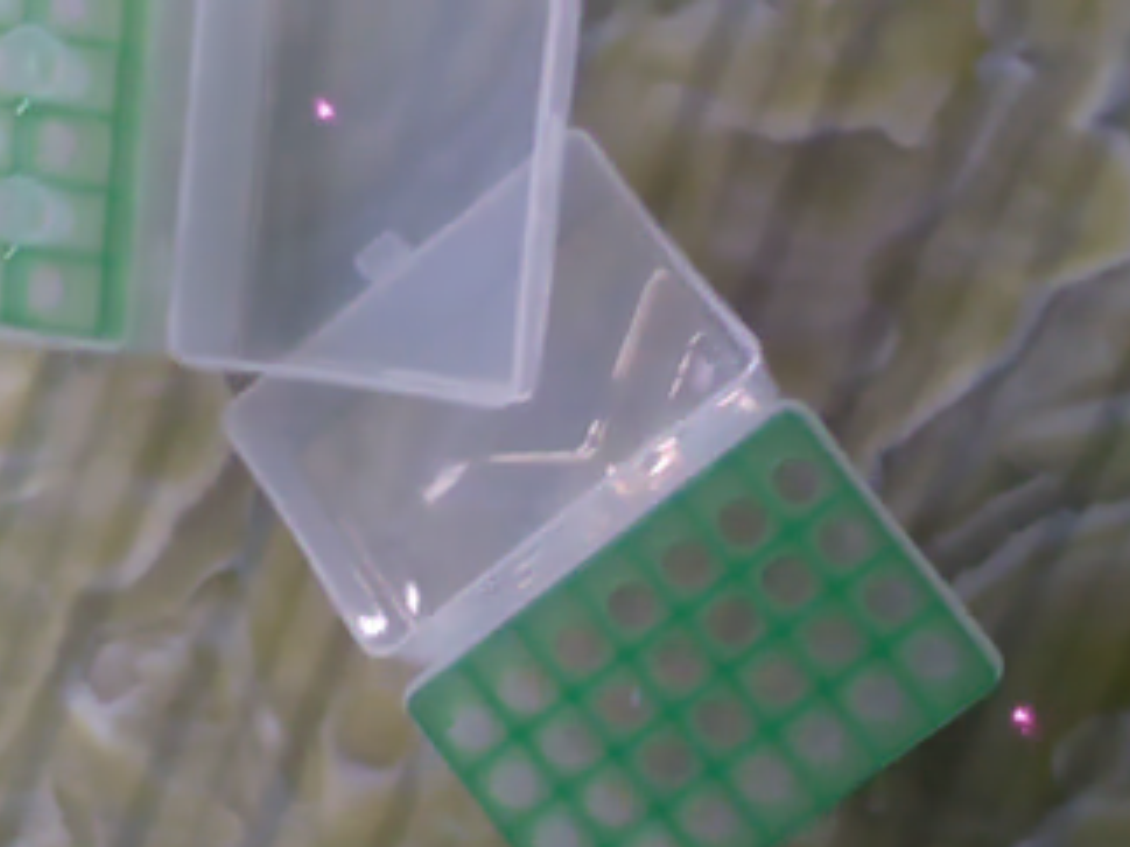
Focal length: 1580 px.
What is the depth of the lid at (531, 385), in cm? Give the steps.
Real size ≈ 13.8 cm
Endpoints: (312, 559), (685, 264)
Size in the image = sqrt((685 - 312)^2 + (559 - 264)^2) = 476 px
Depth = focal length * real size / size in the image = 1580 * 13.8 / 476 = 45.8 cm
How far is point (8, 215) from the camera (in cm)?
37.1
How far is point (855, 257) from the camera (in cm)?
49.4
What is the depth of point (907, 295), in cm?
49.4
